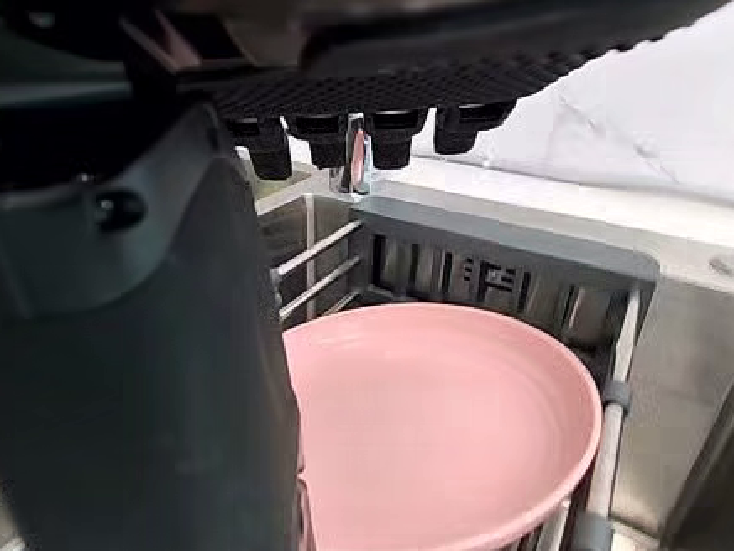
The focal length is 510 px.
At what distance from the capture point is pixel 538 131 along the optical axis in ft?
1.55

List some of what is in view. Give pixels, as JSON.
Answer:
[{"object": "grey wire rack", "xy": [506, 249]}]

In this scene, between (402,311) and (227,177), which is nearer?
(227,177)

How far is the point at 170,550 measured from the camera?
61 mm

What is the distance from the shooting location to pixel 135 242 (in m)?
0.05

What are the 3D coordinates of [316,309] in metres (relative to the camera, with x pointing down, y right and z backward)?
(0.028, -0.041, -0.410)

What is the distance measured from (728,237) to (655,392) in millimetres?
170

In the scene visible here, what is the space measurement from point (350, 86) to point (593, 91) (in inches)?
16.89

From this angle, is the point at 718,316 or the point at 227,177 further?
the point at 718,316

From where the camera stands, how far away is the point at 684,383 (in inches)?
13.18

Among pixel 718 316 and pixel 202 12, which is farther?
pixel 718 316

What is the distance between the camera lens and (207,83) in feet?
0.19

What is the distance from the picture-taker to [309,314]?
401 mm

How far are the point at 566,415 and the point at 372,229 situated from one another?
0.656ft

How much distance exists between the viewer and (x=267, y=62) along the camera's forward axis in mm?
57

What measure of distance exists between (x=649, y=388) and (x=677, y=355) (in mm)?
31

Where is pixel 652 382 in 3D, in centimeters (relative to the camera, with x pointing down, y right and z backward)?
(7.0, 18.7, -34.6)

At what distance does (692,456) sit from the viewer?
341mm
